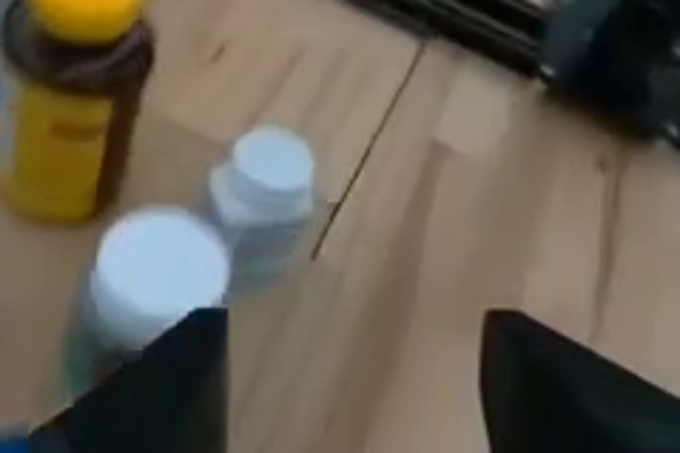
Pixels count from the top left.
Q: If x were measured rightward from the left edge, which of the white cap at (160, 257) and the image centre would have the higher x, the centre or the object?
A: the centre
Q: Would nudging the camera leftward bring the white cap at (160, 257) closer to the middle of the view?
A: yes
